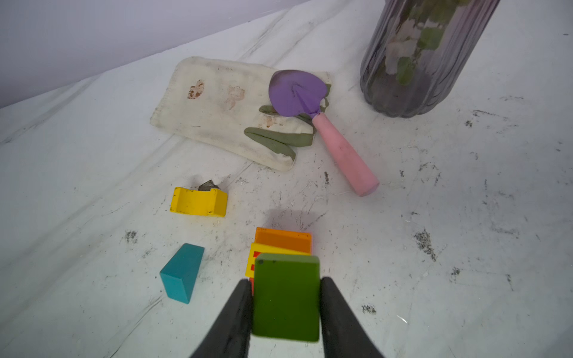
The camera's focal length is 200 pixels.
[request] If the camera pans right, will the yellow block seen at 200,203 drift toward the middle of the frame?
1: no 2: yes
[reply] 1
[request] If the rule is 'grab the orange block seen at 291,240 unless it is closer to the camera than the soiled cream gardening glove', should the orange block seen at 291,240 be grabbed?
1: yes 2: no
[reply] 2
[request] After turning this image a quarter turn counterclockwise, is the yellow block seen at 200,203 above or below the orange block seen at 291,240?
1: below 2: above
[reply] 1
[request] Stretching a string straight from the camera to each, which of the soiled cream gardening glove or the orange block seen at 291,240 needs less string?
1: the soiled cream gardening glove 2: the orange block
[reply] 2
